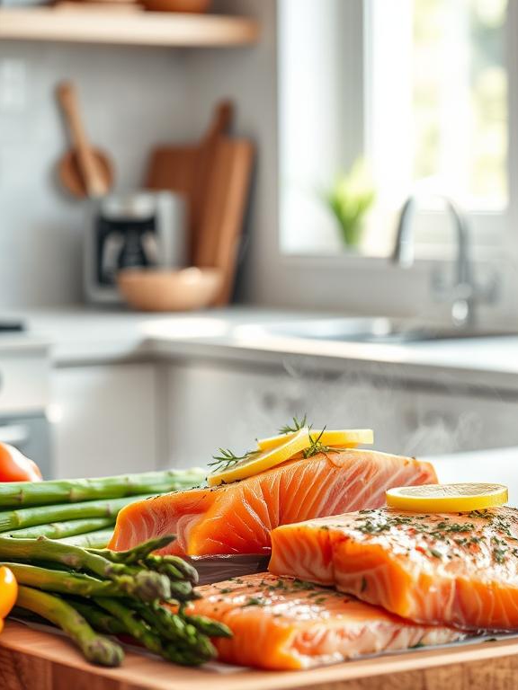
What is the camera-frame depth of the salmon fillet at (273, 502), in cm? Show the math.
Edges: (114, 550), (433, 465)
Actual size parallel to the image plane: about 19.1 cm
Apparent size = sqrt((433 - 114)^2 + (550 - 465)^2) = 330 px
Focal length: about 2660 px
Depth = focal length * actual size / apparent size = 2660 * 19.1 / 330 = 154.0 cm
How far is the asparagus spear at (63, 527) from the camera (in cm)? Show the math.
Edges: (5, 536), (112, 518)
Actual size parallel to the image plane: about 6.7 cm
Apparent size = sqrt((112 - 5)^2 + (536 - 518)^2) = 109 px
Depth = focal length * actual size / apparent size = 2660 * 6.7 / 109 = 163.5 cm
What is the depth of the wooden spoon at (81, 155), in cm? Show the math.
Edges: (72, 82), (76, 196)
Actual size parallel to the image plane: about 19.5 cm
Apparent size = sqrt((76 - 72)^2 + (196 - 82)^2) = 114 px
Depth = focal length * actual size / apparent size = 2660 * 19.5 / 114 = 455.0 cm
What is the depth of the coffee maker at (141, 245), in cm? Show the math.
Edges: (122, 192), (122, 302)
Actual size parallel to the image plane: about 18.2 cm
Apparent size = 302 - 192 = 110 px
Depth = focal length * actual size / apparent size = 2660 * 18.2 / 110 = 440.1 cm
